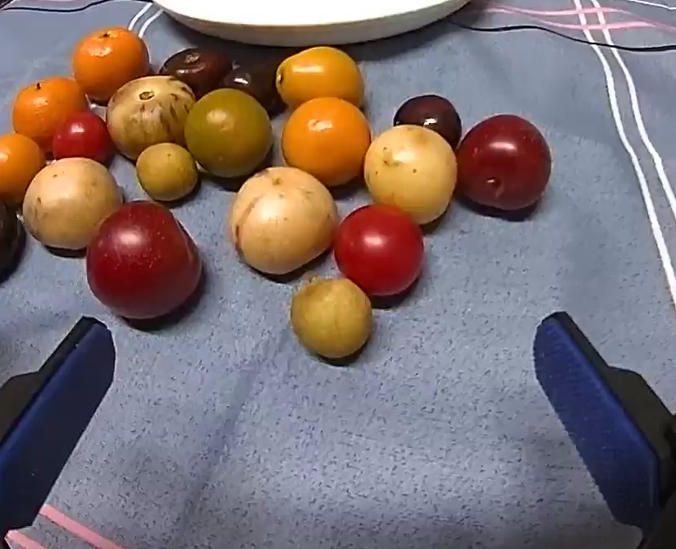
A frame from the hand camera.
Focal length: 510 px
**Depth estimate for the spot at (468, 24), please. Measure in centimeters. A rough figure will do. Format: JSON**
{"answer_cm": 27}

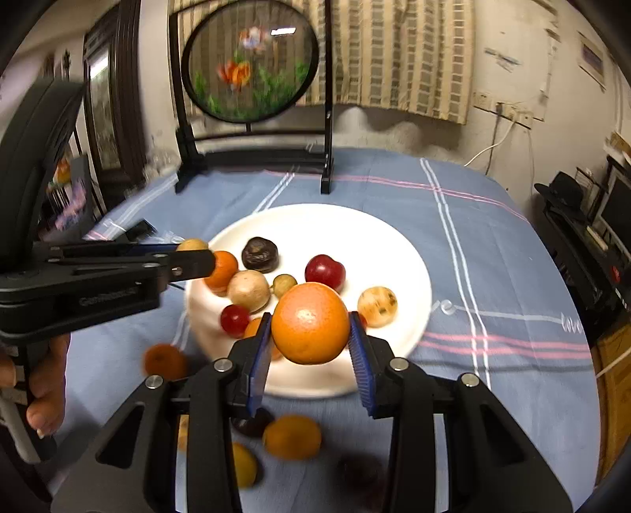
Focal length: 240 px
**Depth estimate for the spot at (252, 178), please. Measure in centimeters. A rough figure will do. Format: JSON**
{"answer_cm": 49}

